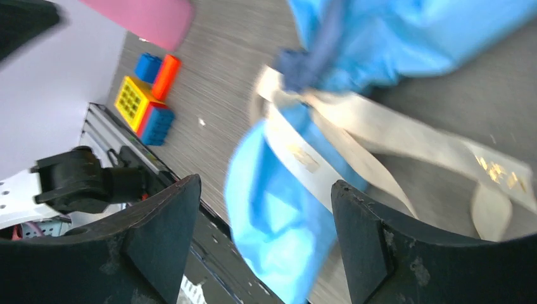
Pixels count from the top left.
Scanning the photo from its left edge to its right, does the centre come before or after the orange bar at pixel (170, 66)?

After

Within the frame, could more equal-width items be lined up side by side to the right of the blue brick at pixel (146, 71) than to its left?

Yes

